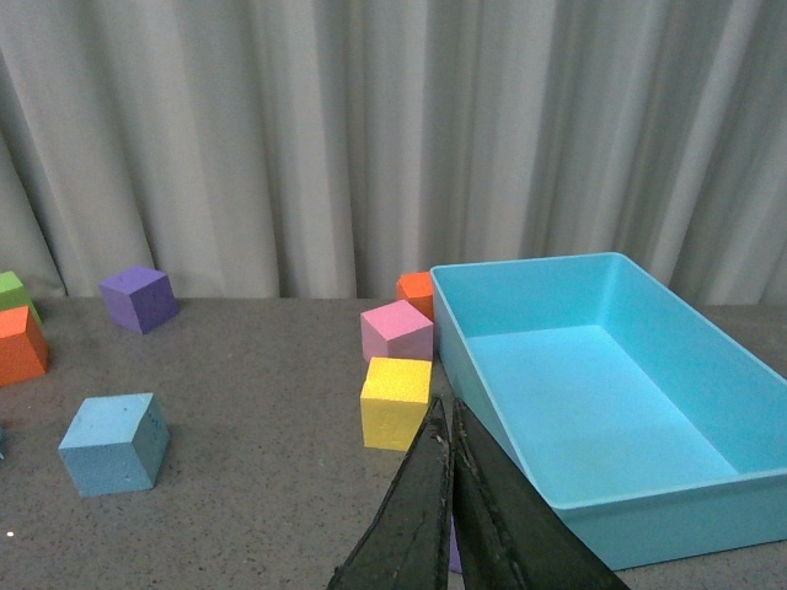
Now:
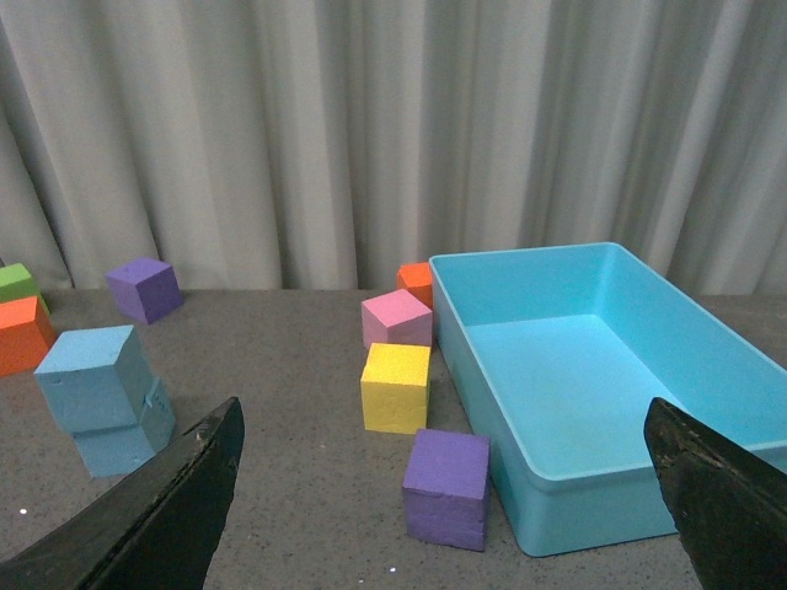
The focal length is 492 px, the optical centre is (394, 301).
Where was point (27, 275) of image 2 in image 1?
[19, 284]
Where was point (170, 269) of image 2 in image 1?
[165, 278]
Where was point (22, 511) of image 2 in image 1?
[9, 534]
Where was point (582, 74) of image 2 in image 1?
[585, 81]
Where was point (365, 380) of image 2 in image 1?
[365, 396]
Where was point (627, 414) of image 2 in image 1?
[633, 430]
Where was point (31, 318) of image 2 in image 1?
[22, 330]
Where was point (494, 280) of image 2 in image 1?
[496, 291]
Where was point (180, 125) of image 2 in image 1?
[175, 132]
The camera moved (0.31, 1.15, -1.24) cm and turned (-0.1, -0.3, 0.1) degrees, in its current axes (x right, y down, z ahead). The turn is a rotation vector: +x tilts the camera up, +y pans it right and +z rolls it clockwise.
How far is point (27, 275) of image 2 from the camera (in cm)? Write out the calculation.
Same point in image 1: (19, 284)
Lens distortion: small
With the camera's turn undone = (19, 284) rotated by (0.1, 0.3, -0.1) degrees = (23, 284)
Disparity in y = 284 - 275 = 9 px, too small to triangulate
Depth by eye ≈ 63.8 cm
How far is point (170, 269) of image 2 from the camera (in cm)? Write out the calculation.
Same point in image 1: (165, 278)
Lens distortion: small
With the camera's turn undone = (165, 278) rotated by (0.1, 0.3, -0.1) degrees = (168, 278)
Disparity in y = 278 - 269 = 9 px, too small to triangulate
Depth by eye ≈ 66.2 cm
